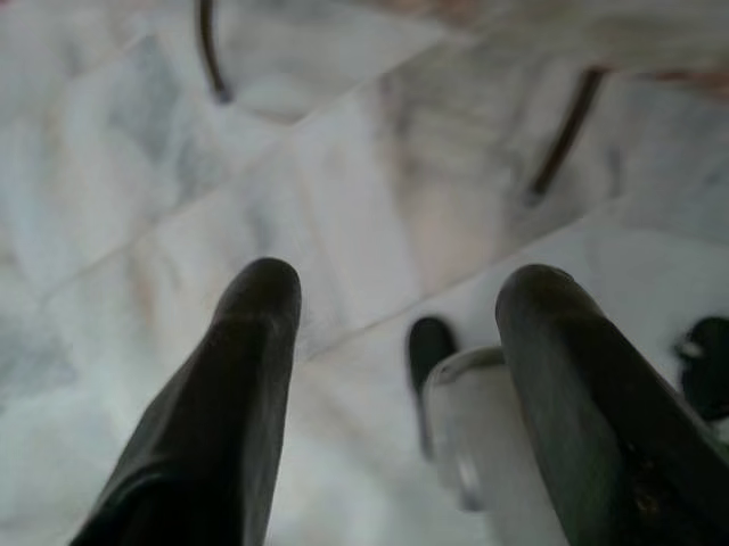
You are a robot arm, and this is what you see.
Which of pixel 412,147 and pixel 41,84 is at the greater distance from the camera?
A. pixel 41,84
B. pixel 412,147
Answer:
A
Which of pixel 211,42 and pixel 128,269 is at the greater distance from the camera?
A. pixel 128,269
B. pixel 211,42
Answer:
A
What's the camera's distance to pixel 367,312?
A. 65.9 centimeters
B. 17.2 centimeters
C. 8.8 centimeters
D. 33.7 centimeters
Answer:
A
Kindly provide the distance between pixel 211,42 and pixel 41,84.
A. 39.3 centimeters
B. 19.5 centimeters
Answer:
A
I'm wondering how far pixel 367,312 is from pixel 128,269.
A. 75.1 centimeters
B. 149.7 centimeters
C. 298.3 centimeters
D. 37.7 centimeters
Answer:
D
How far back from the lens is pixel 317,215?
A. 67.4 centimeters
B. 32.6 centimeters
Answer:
A
